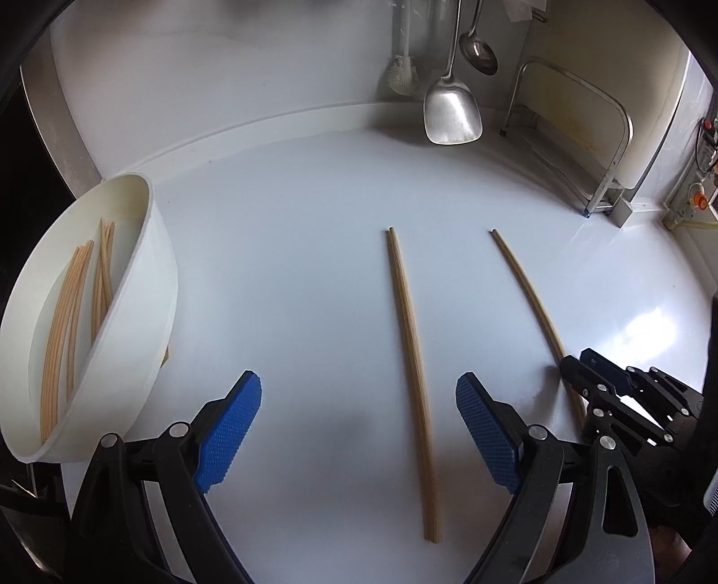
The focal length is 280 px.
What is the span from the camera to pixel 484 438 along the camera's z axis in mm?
81

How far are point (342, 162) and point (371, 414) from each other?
271 mm

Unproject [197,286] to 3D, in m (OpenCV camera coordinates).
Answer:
(-0.137, -0.012, 0.207)

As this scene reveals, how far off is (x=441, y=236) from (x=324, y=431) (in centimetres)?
18.4

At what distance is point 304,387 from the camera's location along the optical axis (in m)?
0.167

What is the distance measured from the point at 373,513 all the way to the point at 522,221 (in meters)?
0.294

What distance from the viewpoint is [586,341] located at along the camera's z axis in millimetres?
178

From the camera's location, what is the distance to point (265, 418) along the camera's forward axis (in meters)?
0.155

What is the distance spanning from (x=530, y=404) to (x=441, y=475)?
79 millimetres

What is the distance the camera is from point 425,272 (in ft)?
0.701

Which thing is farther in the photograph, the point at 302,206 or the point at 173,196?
the point at 173,196

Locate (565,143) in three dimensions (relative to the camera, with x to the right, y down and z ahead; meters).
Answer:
(0.342, -0.259, 0.305)

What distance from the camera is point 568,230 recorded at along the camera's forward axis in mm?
249

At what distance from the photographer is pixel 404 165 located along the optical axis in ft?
0.967

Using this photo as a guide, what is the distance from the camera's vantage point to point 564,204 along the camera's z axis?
0.276m

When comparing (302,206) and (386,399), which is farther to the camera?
(302,206)
